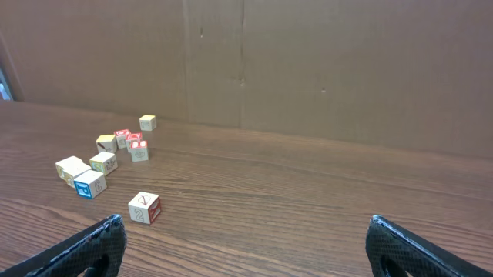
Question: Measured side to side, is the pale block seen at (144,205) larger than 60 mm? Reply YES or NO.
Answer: NO.

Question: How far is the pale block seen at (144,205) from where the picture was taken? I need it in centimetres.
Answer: Roughly 33.5 cm from the viewpoint.

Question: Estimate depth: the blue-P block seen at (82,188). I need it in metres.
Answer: Maybe 0.383 m.

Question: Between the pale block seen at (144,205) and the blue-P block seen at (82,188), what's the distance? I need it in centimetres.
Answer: Around 12.5 cm, point to point.

